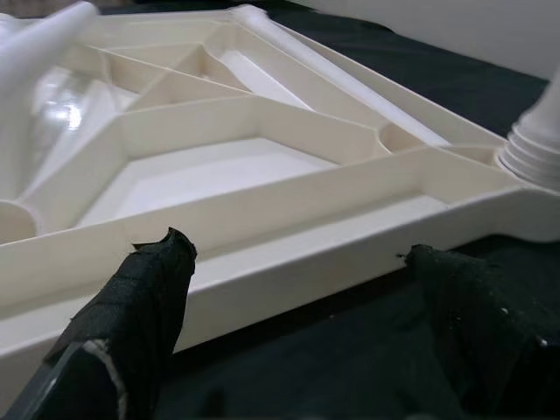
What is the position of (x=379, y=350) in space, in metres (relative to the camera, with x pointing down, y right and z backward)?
(0.057, 0.039, -0.147)

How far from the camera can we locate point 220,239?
183 mm

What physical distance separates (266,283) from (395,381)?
6.2cm

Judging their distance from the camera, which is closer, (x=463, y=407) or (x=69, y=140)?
(x=463, y=407)

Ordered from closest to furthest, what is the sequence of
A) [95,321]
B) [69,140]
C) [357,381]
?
1. [95,321]
2. [357,381]
3. [69,140]

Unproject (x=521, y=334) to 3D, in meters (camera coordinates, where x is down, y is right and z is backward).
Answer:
(0.021, 0.041, -0.062)

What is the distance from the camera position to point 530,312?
0.064 m

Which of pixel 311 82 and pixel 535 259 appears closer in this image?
pixel 535 259

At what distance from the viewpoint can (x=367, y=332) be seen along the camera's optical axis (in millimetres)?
153

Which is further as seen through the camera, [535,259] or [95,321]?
[535,259]

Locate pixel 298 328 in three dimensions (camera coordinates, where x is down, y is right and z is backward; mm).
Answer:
(50, 6, -153)

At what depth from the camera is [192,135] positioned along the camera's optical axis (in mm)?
261

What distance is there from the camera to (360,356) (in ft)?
0.472

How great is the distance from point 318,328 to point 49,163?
0.204 m

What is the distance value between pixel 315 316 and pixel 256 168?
11.8 cm

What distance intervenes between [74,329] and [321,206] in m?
0.155

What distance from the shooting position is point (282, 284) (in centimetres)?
14.5

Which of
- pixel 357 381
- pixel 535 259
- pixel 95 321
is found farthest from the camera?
pixel 535 259

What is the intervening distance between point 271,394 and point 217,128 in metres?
0.191

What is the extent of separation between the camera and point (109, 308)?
64 millimetres

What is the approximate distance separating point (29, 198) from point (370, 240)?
15.4 cm

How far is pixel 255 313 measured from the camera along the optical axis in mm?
148

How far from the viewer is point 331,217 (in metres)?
0.206
